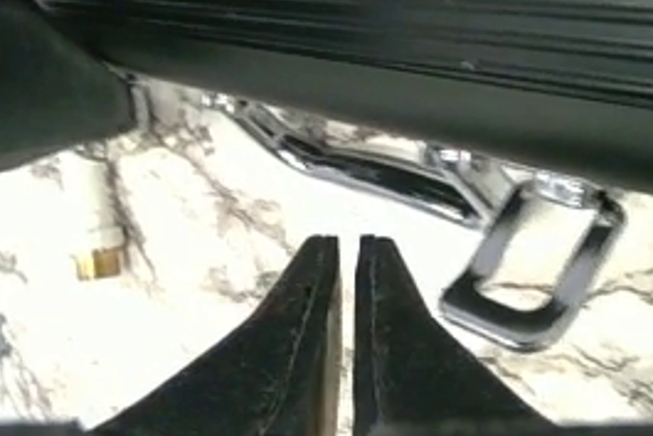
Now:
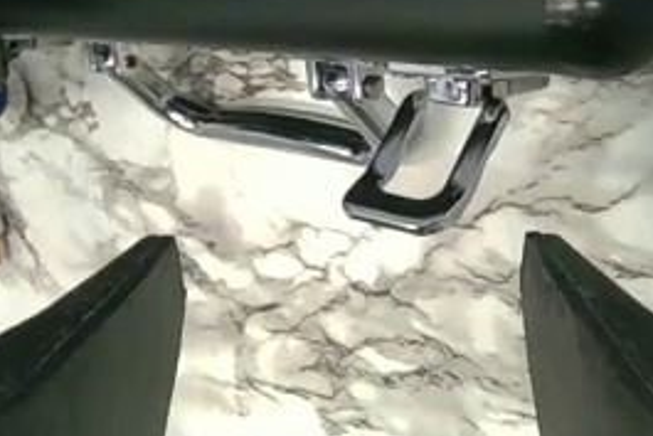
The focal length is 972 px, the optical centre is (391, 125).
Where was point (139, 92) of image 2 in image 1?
[252, 132]
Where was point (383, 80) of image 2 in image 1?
[494, 161]
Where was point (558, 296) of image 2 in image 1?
on the gripper
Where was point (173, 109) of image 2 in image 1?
[284, 149]
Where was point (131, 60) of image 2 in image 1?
[246, 102]
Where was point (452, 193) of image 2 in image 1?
[556, 308]
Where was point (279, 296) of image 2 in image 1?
hidden
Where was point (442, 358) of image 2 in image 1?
hidden
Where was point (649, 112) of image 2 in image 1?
out of view
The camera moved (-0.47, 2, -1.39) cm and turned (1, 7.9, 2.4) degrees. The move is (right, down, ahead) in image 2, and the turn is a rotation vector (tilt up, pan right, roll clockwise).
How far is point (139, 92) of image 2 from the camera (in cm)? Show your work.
Same point in image 1: (252, 132)
Lens distortion: small
Corrected for the turn = (252, 132) rotated by (-1, -7.9, -2.4) degrees = (112, 158)
Disparity in y = 158 − 92 = 66 px
Pixels from centre = 158 − 125 = 33 px
Depth = (focal length × move down − pixels from centre × move ahead) / disparity = (972 × 2 − 33 × (-1.39)) / 66 = (1944 − (-45.87)) / 66 = 1989.87 / 66 = 30.1 cm
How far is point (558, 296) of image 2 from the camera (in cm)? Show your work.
Same point in image 1: it moves with the camera, so can't triangulate
Depth ≈ 11.4 cm
